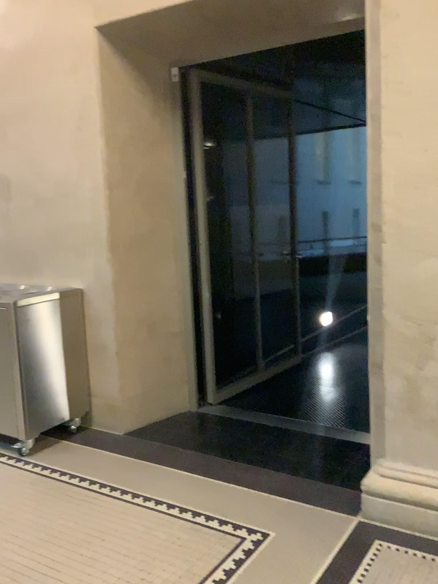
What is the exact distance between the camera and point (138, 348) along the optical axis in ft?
13.1

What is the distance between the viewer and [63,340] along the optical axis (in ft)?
13.0

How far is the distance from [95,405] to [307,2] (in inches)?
115

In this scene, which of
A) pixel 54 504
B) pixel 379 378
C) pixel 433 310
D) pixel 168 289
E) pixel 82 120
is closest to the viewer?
pixel 433 310

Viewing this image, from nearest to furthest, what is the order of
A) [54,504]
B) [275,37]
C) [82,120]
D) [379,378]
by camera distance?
[379,378] → [54,504] → [275,37] → [82,120]

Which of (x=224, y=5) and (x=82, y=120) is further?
(x=82, y=120)

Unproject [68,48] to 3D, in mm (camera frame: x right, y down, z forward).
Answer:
(-1006, -1630, 3786)

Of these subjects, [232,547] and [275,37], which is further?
[275,37]

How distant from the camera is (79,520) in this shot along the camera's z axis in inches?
114

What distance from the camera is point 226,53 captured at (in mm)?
3741

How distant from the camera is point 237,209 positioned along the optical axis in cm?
461

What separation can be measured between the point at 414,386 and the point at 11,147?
328 centimetres

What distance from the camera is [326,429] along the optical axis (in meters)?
3.83

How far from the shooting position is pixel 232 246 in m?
4.56

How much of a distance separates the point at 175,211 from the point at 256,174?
1.00m

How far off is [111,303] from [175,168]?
3.51 feet

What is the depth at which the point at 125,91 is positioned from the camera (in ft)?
12.2

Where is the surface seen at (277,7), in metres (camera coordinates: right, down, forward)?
(0.33, -1.59, 3.14)

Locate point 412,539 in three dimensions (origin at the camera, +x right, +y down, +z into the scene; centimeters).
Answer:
(87, 111, 259)

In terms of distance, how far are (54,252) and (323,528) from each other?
2609 mm

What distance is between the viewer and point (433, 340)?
2.57 m

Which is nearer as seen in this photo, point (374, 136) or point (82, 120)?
point (374, 136)

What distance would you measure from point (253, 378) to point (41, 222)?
7.00ft
